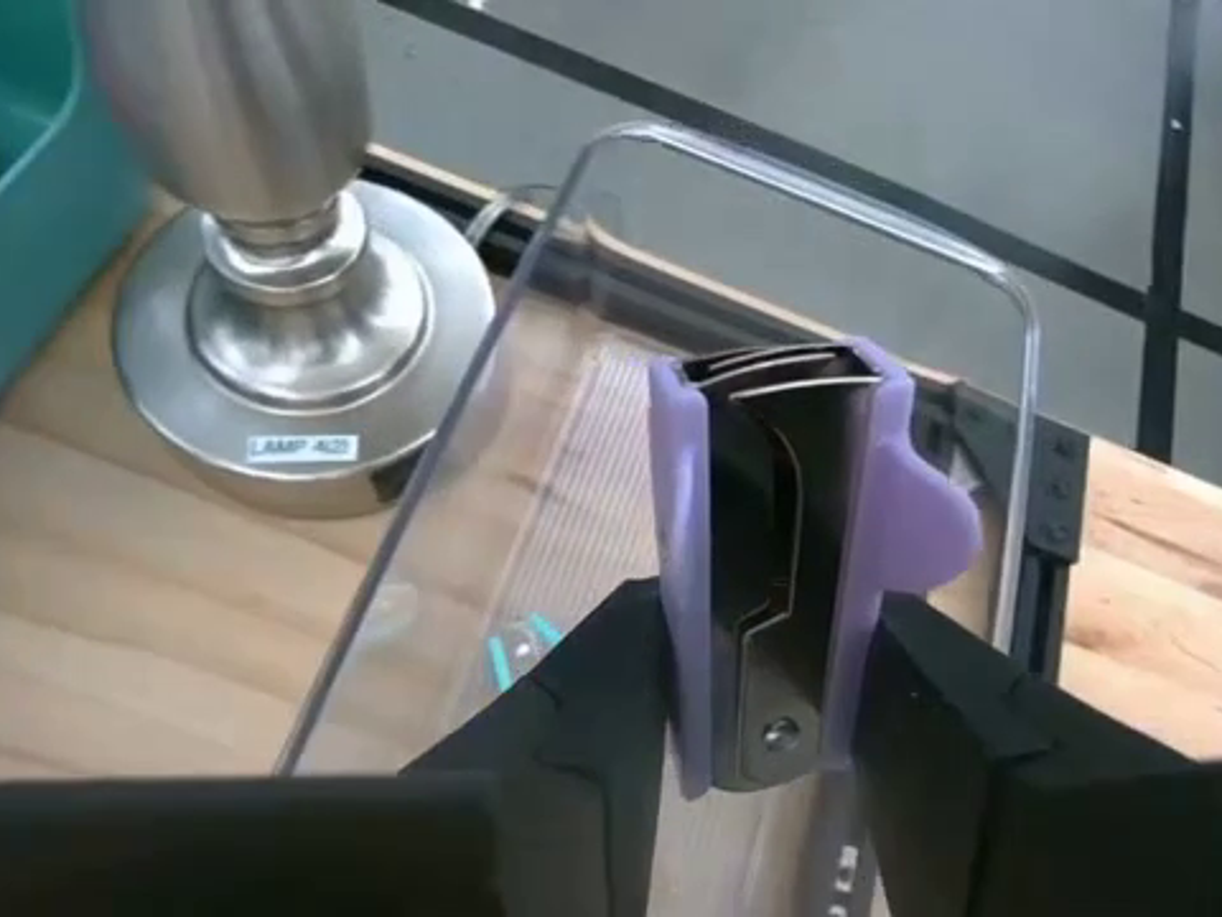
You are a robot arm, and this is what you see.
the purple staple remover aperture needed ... 0.034 metres
